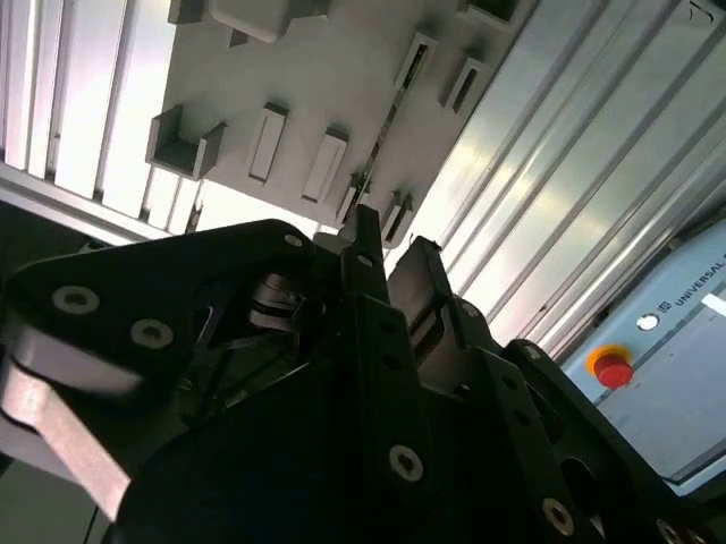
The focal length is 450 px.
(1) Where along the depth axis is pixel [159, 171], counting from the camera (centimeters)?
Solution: 36.2
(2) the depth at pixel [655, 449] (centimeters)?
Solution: 46.4
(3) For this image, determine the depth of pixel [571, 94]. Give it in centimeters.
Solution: 31.5
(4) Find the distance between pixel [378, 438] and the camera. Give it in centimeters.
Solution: 6.7
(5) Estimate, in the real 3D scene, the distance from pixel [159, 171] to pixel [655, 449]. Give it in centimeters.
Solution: 55.1
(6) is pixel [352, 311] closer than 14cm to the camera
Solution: yes
